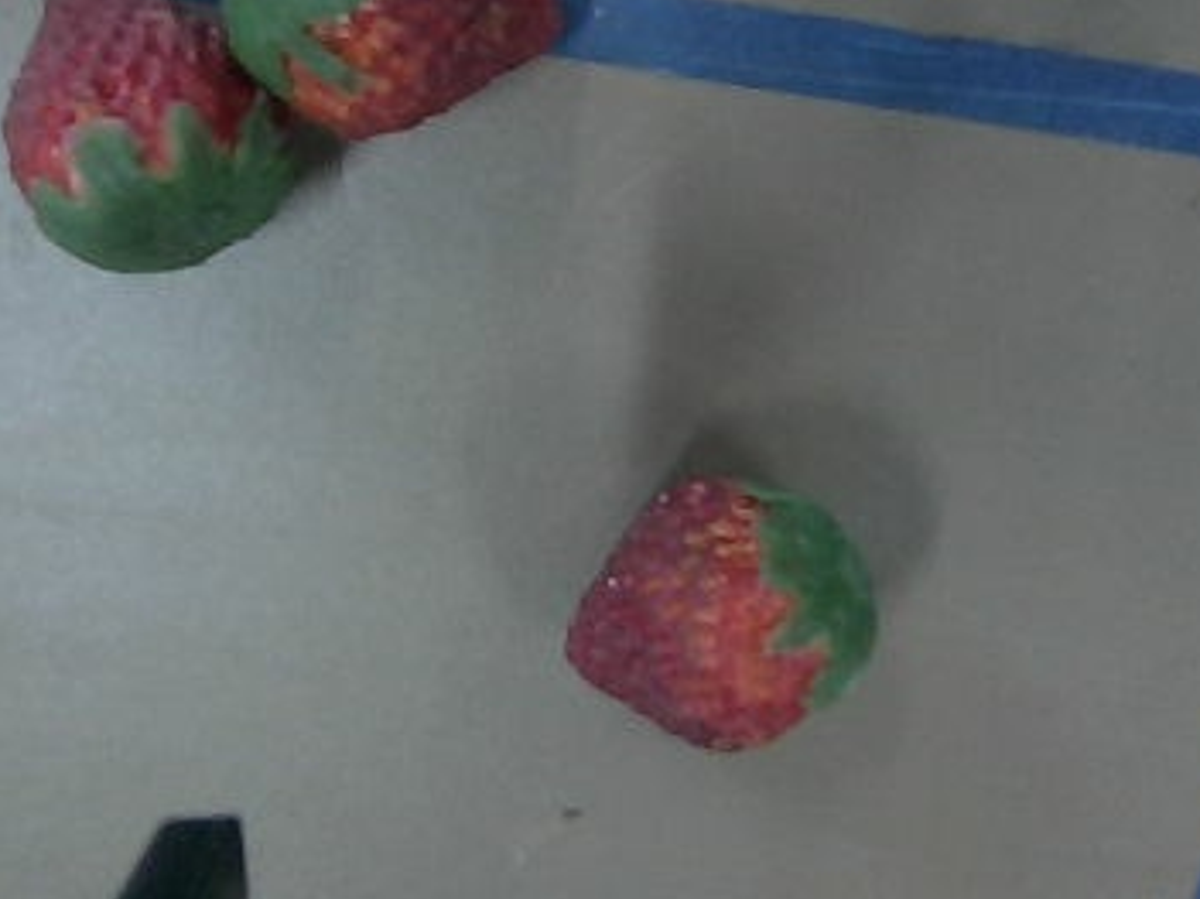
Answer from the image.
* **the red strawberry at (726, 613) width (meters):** 0.030
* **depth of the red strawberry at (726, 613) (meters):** 0.181
